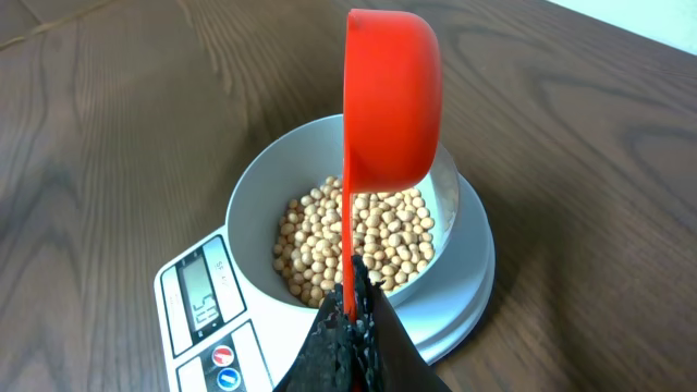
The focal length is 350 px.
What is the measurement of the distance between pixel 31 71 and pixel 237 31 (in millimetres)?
384

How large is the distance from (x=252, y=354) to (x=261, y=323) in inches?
0.68

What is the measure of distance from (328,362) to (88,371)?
0.871ft

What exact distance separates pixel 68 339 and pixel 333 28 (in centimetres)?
41.4

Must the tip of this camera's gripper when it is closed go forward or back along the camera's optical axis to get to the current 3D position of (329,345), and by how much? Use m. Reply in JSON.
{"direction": "back", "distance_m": 0.025}

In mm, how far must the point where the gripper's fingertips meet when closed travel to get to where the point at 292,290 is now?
99

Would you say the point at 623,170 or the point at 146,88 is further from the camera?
the point at 146,88

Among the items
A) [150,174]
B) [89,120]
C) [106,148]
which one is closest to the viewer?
[150,174]

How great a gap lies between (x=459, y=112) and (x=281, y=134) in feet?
0.547

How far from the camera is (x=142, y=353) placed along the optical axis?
242mm

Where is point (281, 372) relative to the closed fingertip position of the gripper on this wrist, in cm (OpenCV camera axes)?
(-3.5, 6.3, 9.8)

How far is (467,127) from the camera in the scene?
29.8cm

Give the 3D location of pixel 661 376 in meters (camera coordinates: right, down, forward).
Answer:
(0.157, 0.090, 0.174)

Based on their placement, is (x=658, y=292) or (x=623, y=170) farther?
(x=623, y=170)

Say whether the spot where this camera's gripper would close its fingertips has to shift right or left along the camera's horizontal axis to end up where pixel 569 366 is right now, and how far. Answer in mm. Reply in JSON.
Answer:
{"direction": "right", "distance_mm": 118}

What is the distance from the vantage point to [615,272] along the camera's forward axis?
0.206 metres

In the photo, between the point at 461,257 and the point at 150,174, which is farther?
the point at 150,174

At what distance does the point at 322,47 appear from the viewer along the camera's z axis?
0.424 metres

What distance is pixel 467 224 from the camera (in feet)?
0.658

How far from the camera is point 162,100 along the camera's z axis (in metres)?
0.435

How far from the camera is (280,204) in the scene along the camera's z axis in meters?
0.219

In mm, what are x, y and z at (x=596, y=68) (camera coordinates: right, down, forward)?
(220, -110, 306)

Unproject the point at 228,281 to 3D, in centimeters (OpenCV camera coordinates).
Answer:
(-7.8, 5.8, 23.5)

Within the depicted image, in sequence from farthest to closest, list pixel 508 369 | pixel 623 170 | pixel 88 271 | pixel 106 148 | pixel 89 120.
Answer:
pixel 89 120 → pixel 106 148 → pixel 88 271 → pixel 623 170 → pixel 508 369

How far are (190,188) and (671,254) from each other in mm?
360

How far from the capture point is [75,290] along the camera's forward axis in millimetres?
288

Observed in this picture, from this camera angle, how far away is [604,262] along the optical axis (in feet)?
0.691
